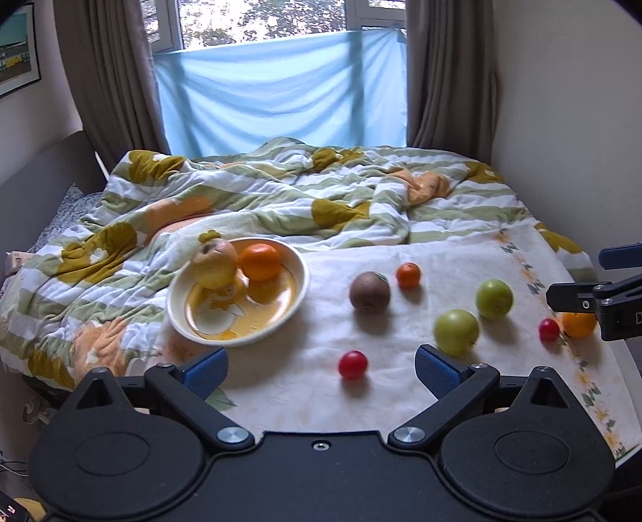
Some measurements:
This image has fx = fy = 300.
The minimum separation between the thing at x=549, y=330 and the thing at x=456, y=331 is 11cm.
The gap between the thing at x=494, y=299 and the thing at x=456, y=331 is 5cm.
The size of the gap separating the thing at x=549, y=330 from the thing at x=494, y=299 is 5cm.
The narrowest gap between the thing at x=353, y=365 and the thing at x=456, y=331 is 8cm.
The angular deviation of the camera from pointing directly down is 49°.
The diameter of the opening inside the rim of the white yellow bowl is 18cm.
